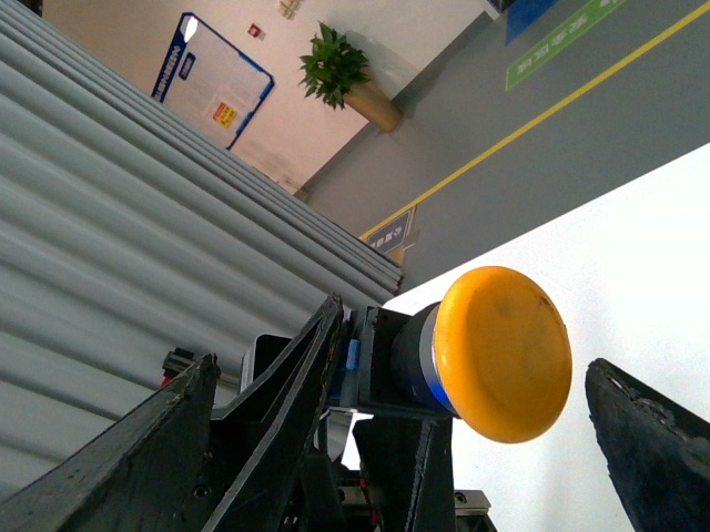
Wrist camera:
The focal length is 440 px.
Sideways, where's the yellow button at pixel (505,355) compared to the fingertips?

Right by 0.023m

